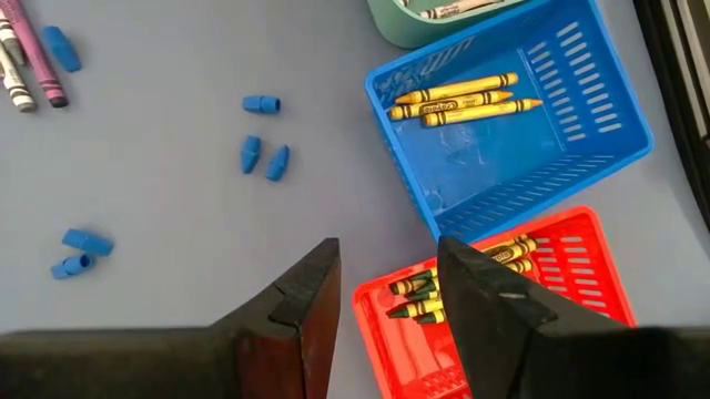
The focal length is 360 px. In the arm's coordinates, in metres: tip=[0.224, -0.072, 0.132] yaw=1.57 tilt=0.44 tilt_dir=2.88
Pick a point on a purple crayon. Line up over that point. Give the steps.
Purple crayon: at (26, 37)
Going straight down, the gripper lands at: (344, 239)
Error right in the image ~ -0.193 m
Error up in the image ~ 0.120 m
Image right, in the arm's axes = (cos(yaw), sin(yaw)) = (cos(1.57), sin(1.57)) = (0.001, 1.000)
Image up, in the arm's axes = (-sin(yaw), cos(yaw)) = (-1.000, 0.001)
Move = error right * image right + error up * image up = -0.193 * (0.001, 1.000) + 0.120 * (-1.000, 0.001) = (-0.120, -0.193) m
New position = tip + move = (0.224, -0.072) + (-0.120, -0.193) = (0.104, -0.265) m
Length of the move = sqrt((-0.120)**2 + (-0.193)**2) = 0.227 m
Lined up to begin with (within 0.02 m)? 0.227 >= 0.02, so no
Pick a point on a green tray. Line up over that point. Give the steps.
Green tray: at (411, 31)
Going straight down, the gripper lands at: (344, 239)
Error right in the image ~ 0.035 m
Error up in the image ~ 0.126 m
Image right, in the arm's axes = (cos(yaw), sin(yaw)) = (cos(1.57), sin(1.57)) = (0.001, 1.000)
Image up, in the arm's axes = (-sin(yaw), cos(yaw)) = (-1.000, 0.001)
Move = error right * image right + error up * image up = 0.035 * (0.001, 1.000) + 0.126 * (-1.000, 0.001) = (-0.126, 0.035) m
New position = tip + move = (0.224, -0.072) + (-0.126, 0.035) = (0.098, -0.037) m
Length of the move = sqrt((-0.126)**2 + 0.035**2) = 0.131 m
Lined up to begin with (within 0.02 m)? 0.131 >= 0.02, so no
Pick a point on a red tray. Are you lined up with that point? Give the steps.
Red tray: at (415, 360)
Going straight down, the gripper lands at: (344, 239)
Error right in the image ~ 0.050 m
Error up in the image ~ -0.084 m
Image right, in the arm's axes = (cos(yaw), sin(yaw)) = (cos(1.57), sin(1.57)) = (0.001, 1.000)
Image up, in the arm's axes = (-sin(yaw), cos(yaw)) = (-1.000, 0.001)
Move = error right * image right + error up * image up = 0.050 * (0.001, 1.000) + (-0.084) * (-1.000, 0.001) = (0.084, 0.050) m
New position = tip + move = (0.224, -0.072) + (0.084, 0.050) = (0.308, -0.022) m
Length of the move = sqrt(0.084**2 + 0.050**2) = 0.098 m
Lined up (within 0.02 m)? 0.098 >= 0.02, so no
